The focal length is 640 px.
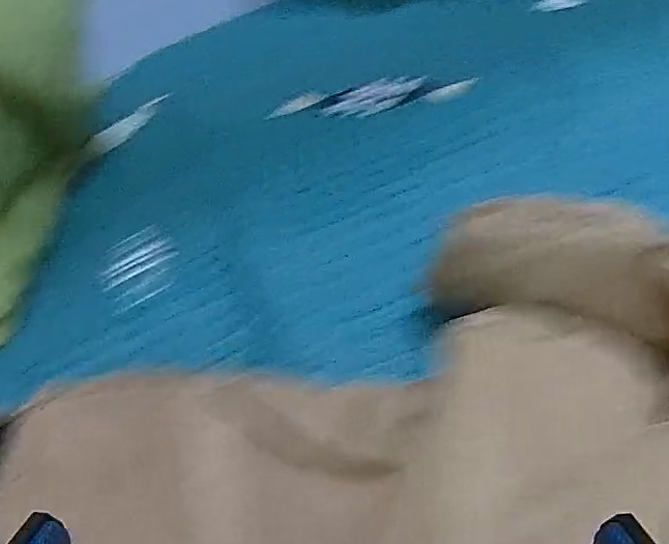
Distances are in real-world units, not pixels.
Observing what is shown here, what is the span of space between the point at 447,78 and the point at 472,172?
0.154 m

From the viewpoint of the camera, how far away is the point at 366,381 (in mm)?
293

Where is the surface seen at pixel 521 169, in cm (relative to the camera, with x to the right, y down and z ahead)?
(11.8, -6.7, 39.0)

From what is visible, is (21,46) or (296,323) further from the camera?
(21,46)

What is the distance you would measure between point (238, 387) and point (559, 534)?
15.4 centimetres

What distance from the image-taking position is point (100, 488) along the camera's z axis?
0.829ft

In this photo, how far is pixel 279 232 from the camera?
1.361 ft

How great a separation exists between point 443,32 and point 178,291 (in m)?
0.389

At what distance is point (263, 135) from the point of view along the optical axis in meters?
0.542

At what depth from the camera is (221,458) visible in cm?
23.2

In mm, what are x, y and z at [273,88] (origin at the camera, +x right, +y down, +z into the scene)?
(-60, -186, 624)

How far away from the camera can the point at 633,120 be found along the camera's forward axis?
39.7 cm

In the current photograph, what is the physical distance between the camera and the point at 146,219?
0.493 m

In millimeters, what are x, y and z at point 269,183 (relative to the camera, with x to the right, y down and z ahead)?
(-48, -66, 471)

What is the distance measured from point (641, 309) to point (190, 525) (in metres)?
0.175

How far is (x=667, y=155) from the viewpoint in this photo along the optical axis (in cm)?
35.9

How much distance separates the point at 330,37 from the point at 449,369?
1.895 ft

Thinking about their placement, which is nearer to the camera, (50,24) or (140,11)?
(50,24)

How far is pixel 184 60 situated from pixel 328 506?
74.7 cm

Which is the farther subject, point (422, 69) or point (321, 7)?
point (321, 7)

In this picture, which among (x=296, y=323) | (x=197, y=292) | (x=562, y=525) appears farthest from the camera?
(x=197, y=292)

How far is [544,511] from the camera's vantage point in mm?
158

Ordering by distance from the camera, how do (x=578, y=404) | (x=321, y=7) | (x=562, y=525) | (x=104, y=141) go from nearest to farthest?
(x=562, y=525) → (x=578, y=404) → (x=104, y=141) → (x=321, y=7)
